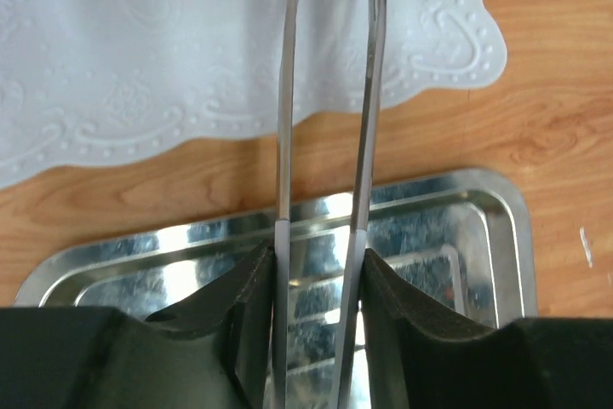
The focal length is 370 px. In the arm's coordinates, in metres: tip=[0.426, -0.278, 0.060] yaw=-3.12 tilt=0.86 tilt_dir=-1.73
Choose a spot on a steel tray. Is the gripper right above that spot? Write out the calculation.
Steel tray: at (449, 229)
Spot straight below the gripper: (304, 241)
Gap right in the image ≈ 0.081 m
Gap up in the image ≈ 0.006 m
Image right, in the arm's axes = (cos(yaw), sin(yaw)) = (cos(-3.12), sin(-3.12)) = (-1.000, -0.022)
Image up, in the arm's axes = (-sin(yaw), cos(yaw)) = (0.022, -1.000)
Move = gap right × image right + gap up × image up = 0.081 × (-1.000, -0.022) + 0.006 × (0.022, -1.000) = (-0.081, -0.008) m
Goal = tip + move = (0.426, -0.278) + (-0.081, -0.008) = (0.345, -0.286) m
Length of the move = √((-0.081)² + (-0.008)²) = 0.081 m
Lined up (within 0.02 m)? 0.081 ≥ 0.02, so no
